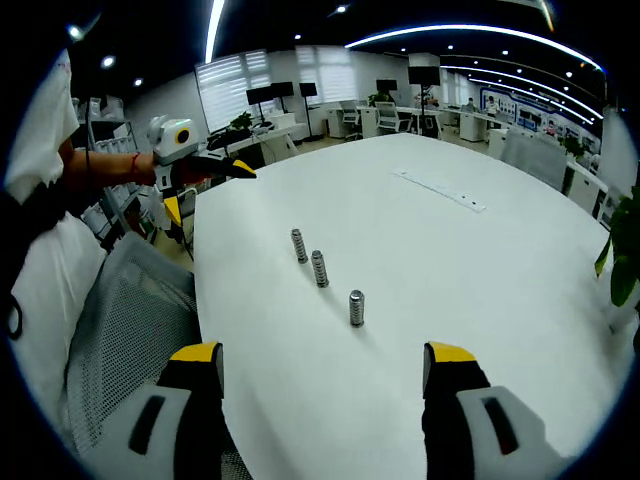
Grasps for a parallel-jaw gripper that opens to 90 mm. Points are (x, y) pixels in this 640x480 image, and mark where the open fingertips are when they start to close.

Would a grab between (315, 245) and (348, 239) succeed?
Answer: No

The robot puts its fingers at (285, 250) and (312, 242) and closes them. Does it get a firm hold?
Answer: Yes

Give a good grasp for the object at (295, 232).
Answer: [[287, 250], [311, 244]]

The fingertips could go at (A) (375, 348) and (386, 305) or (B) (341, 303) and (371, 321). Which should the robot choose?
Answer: B

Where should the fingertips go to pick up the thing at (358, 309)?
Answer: [[341, 316], [371, 305]]

